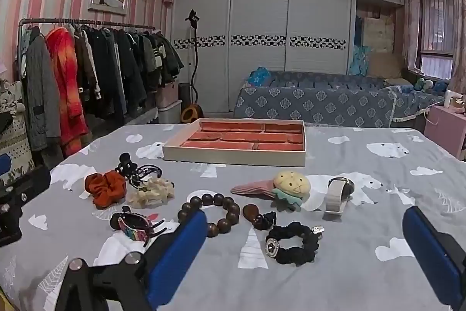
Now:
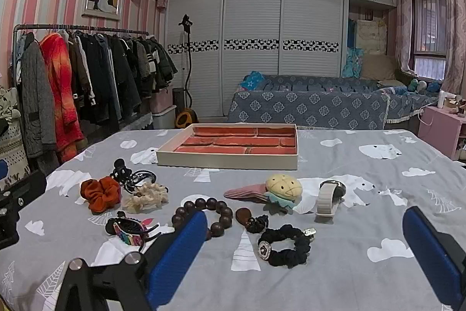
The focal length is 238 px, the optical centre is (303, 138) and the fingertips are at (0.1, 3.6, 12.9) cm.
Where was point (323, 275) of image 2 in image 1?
[331, 273]
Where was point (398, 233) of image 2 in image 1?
[401, 232]
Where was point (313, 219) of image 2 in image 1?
[321, 216]
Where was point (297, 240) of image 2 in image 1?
[305, 238]
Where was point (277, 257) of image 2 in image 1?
[285, 254]
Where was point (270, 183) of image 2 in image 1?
[278, 180]
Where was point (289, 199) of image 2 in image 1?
[297, 196]
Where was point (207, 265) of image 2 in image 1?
[212, 262]
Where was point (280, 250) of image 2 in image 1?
[288, 247]
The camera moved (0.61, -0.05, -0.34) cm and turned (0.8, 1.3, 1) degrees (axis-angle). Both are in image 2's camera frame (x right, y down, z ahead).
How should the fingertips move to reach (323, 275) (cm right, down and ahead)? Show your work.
Match in image 1: (331, 273)
Lens distortion: too large to triangulate
Depth ≈ 23.7 cm
Right of the camera ≈ 2.3 cm
Down from the camera ≈ 15.4 cm
Offset = (right, down, depth) − fingertips = (2.3, 15.4, 23.7) − (0.1, 3.6, 12.9) = (2.2, 11.8, 10.8) cm
Is that point where the fingertips would close? no
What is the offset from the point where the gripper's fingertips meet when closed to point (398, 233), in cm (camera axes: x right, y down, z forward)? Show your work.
Match in image 1: (401, 232)
Lens distortion: too large to triangulate
Depth ≈ 29.8 cm
Right of the camera ≈ 13.5 cm
Down from the camera ≈ 13.3 cm
Offset = (right, down, depth) − fingertips = (13.5, 13.3, 29.8) − (0.1, 3.6, 12.9) = (13.4, 9.7, 16.9) cm
Is that point where the fingertips would close? no
